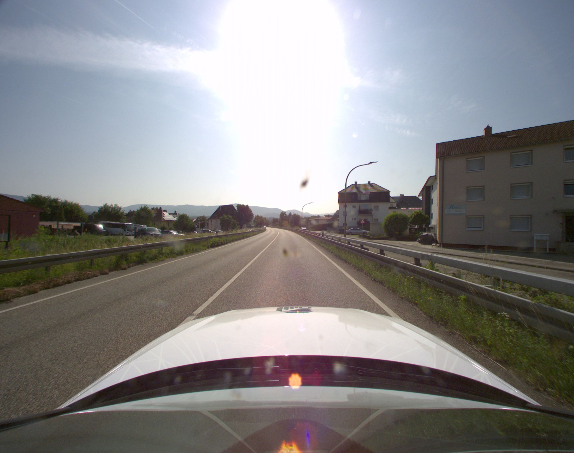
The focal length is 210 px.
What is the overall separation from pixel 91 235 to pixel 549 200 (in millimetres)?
40310

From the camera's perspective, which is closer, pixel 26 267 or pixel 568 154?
pixel 26 267

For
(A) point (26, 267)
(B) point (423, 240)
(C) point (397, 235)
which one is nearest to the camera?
(A) point (26, 267)

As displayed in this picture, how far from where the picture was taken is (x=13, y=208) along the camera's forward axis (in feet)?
66.9

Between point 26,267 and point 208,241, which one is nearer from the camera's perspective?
point 26,267

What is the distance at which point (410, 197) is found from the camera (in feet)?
246

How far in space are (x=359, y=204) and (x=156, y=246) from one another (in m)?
50.6

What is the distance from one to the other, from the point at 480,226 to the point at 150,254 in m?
25.4

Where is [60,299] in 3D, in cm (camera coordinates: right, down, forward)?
(-517, 164, 482)

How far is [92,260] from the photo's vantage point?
7519 mm

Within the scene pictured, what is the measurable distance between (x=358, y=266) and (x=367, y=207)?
48788 mm

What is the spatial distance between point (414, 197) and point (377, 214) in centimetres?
3156

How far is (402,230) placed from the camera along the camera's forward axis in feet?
107

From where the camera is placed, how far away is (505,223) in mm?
18126

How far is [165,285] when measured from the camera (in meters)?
5.86

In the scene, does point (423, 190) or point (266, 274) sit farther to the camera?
point (423, 190)

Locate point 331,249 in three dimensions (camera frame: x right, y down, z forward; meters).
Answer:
(2.36, 1.36, 12.39)

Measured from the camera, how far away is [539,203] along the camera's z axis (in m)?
17.1

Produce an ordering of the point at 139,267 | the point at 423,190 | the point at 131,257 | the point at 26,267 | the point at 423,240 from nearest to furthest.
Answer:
the point at 26,267 < the point at 139,267 < the point at 131,257 < the point at 423,240 < the point at 423,190

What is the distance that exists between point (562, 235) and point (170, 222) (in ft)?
286

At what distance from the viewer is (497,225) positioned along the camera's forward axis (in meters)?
18.4

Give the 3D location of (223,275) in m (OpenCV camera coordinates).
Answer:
(-2.14, 1.60, 6.85)

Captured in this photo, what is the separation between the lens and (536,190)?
17186mm
